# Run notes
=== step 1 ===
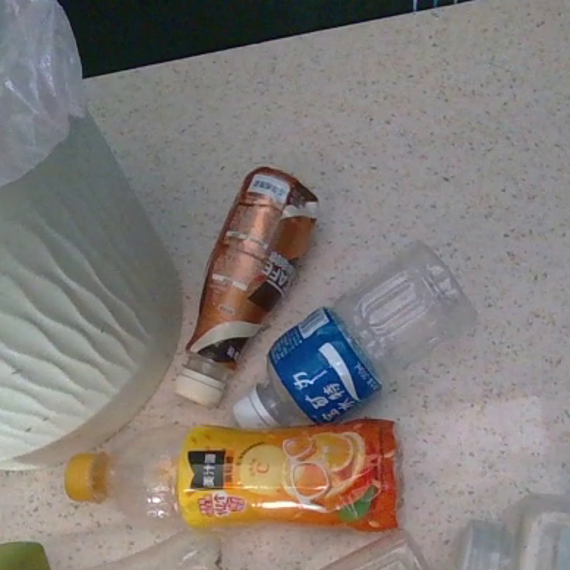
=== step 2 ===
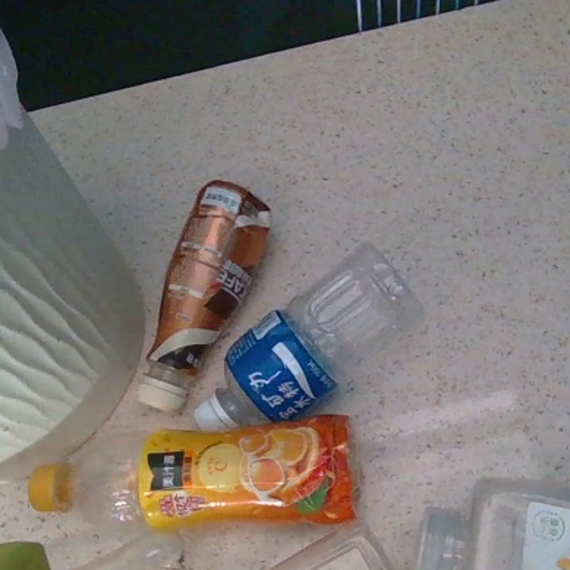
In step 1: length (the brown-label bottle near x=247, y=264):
16 centimetres
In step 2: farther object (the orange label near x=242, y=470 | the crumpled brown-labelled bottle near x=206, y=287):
the crumpled brown-labelled bottle
